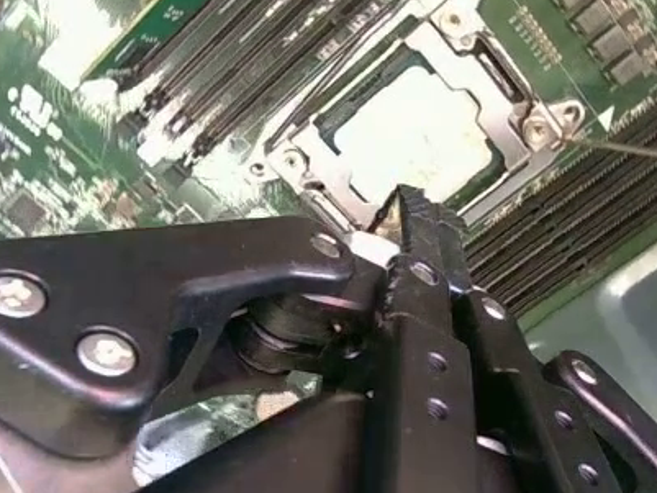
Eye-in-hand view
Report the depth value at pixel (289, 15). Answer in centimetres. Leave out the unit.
20.6
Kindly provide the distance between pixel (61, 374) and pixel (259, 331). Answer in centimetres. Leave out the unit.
4.4
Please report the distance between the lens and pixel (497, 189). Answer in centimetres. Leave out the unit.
22.7
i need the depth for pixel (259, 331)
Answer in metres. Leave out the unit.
0.106
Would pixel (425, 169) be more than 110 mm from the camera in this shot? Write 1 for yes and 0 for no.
1
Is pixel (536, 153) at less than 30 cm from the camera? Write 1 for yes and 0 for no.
1
